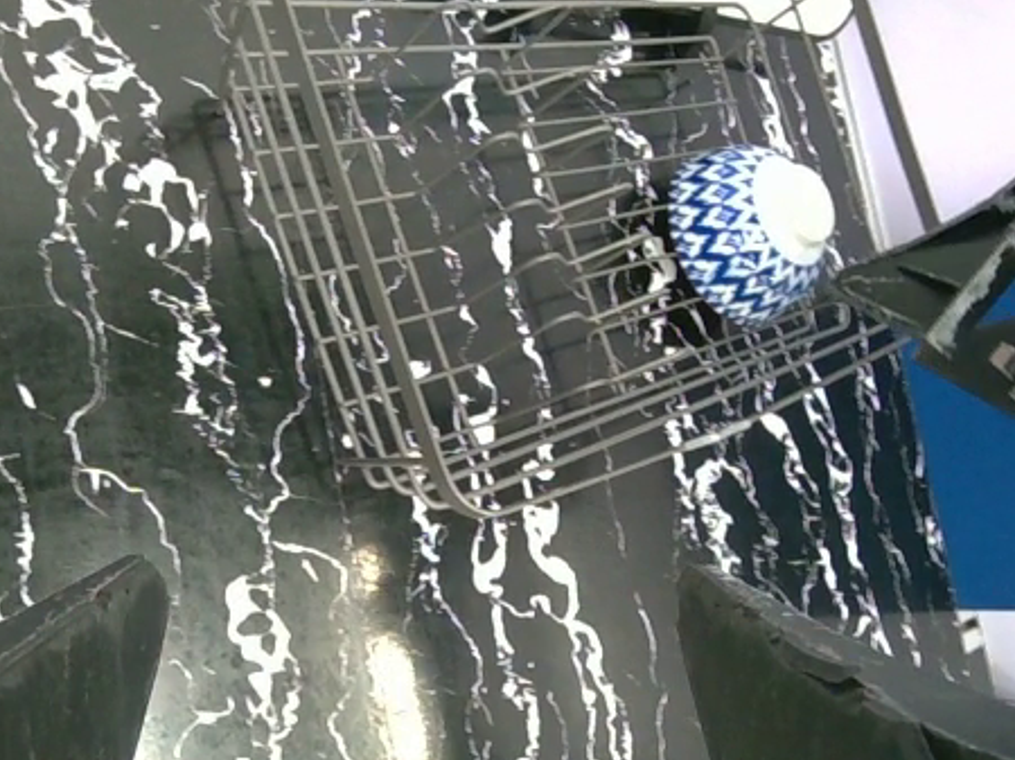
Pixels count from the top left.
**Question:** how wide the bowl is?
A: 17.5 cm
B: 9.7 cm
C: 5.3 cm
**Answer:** B

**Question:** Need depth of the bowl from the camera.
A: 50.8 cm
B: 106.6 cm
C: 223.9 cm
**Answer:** A

